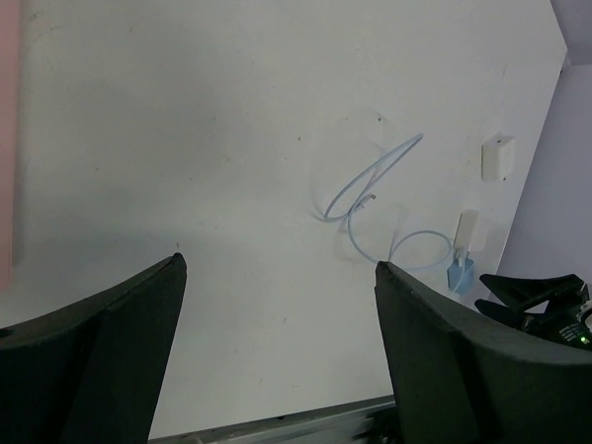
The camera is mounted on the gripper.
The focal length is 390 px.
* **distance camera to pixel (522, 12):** 0.59 meters
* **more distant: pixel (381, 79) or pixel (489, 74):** Pixel (489, 74)
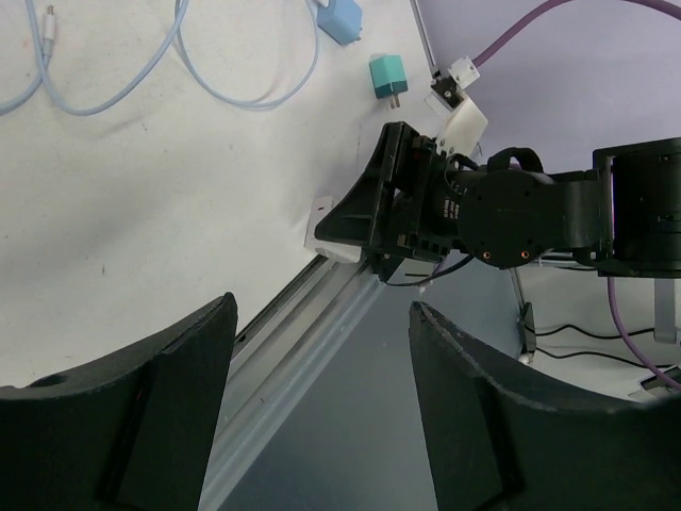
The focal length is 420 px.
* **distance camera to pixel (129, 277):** 0.30 meters
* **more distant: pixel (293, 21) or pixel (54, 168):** Pixel (293, 21)
